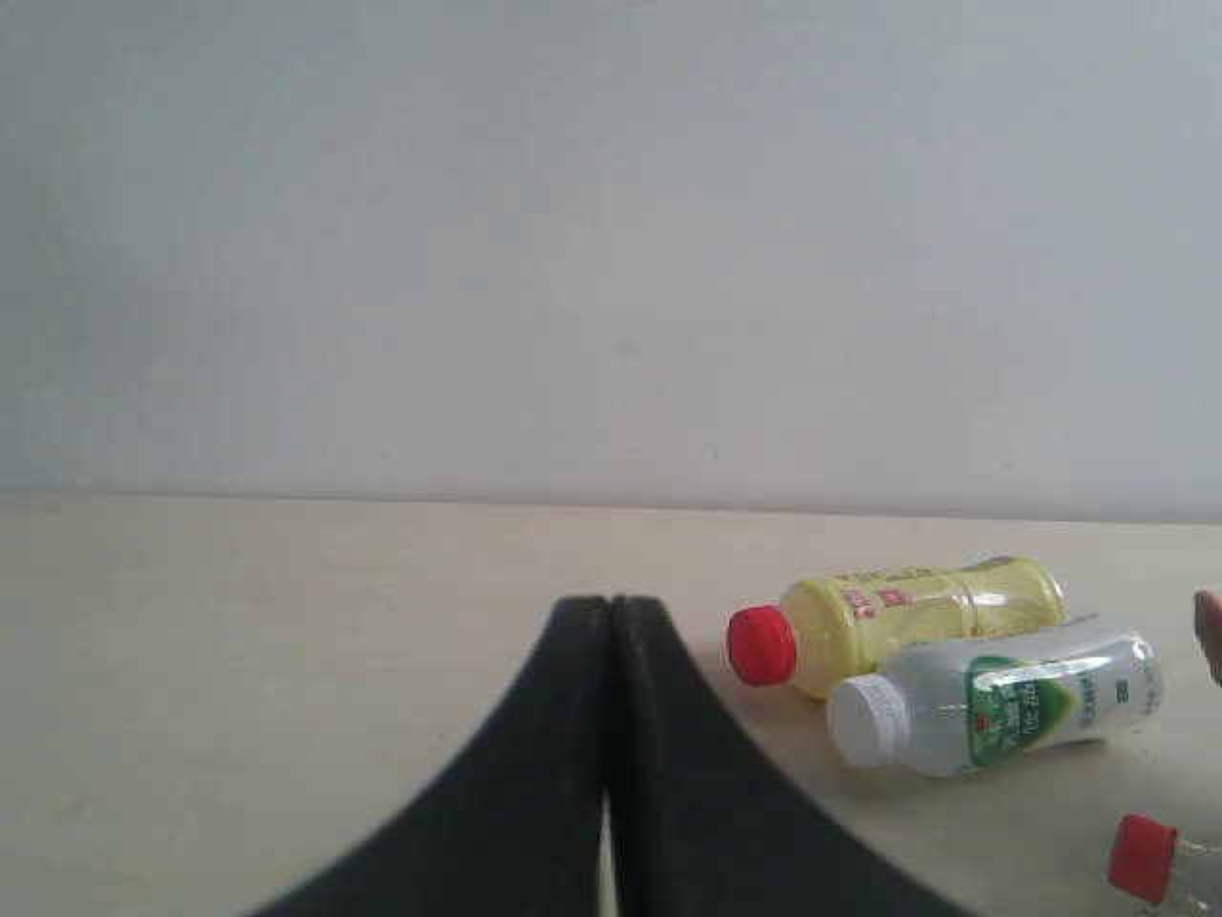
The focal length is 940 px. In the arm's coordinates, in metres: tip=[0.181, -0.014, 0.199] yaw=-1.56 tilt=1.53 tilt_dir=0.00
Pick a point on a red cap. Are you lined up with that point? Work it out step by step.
Red cap: pixel (764, 646)
Where the gripper would land if lowered straight down: below the picture
Offset right in the picture ≈ 0.100 m
Offset up in the picture ≈ 0.307 m
Picture right, in the arm's axes = (cos(yaw), sin(yaw)) = (cos(-1.56), sin(-1.56)) = (0.011, -1.000)
Picture up, in the arm's axes = (-sin(yaw), cos(yaw)) = (1.000, 0.011)
Move = offset right × picture right + offset up × picture up = 0.100 × (0.011, -1.000) + 0.307 × (1.000, 0.011) = (0.308, -0.097) m
New position = tip + move = (0.181, -0.014) + (0.308, -0.097) = (0.489, -0.111) m
Length of the move = √(0.308² + (-0.097)²) = 0.323 m
Lined up (within 0.02 m)? 0.323 ≥ 0.02, so no
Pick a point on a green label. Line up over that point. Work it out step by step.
Green label: pixel (1003, 696)
Where the gripper would land if lowered straight down: below the picture
Offset right in the picture ≈ 0.203 m
Offset up in the picture ≈ 0.261 m
Picture right, in the arm's axes = (cos(yaw), sin(yaw)) = (cos(-1.56), sin(-1.56)) = (0.011, -1.000)
Picture up, in the arm's axes = (-sin(yaw), cos(yaw)) = (1.000, 0.011)
Move = offset right × picture right + offset up × picture up = 0.203 × (0.011, -1.000) + 0.261 × (1.000, 0.011) = (0.263, -0.200) m
New position = tip + move = (0.181, -0.014) + (0.263, -0.200) = (0.444, -0.214) m
Length of the move = √(0.263² + (-0.200)²) = 0.330 m
Lined up before moving (within 0.02 m)? 0.330 ≥ 0.02, so no
